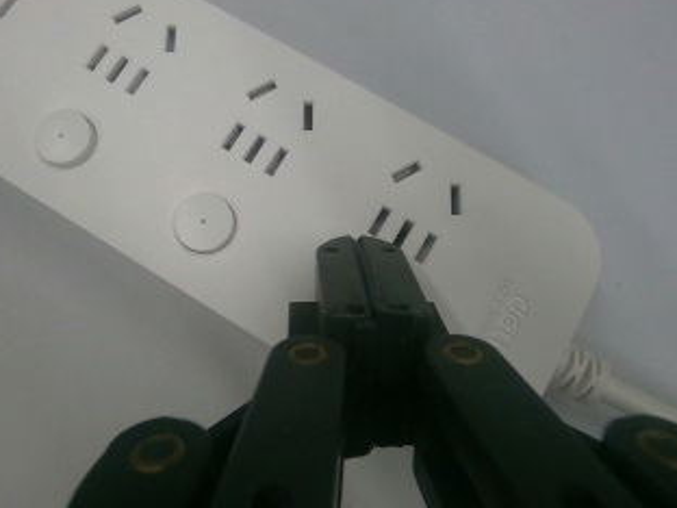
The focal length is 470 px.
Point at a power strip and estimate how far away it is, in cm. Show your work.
Position in the image: (170, 127)
Edge pixels: (151, 270), (277, 42)
Span in the image = √((277 − 151)² + (270 − 42)²) = 260 px
Actual span ≈ 6.7 cm
Distance = focal length × actual span ÷ span in the image = 470 × 6.7 ÷ 260 = 12.1 cm
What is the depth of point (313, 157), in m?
0.12
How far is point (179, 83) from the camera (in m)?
0.12
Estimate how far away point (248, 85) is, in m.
0.12
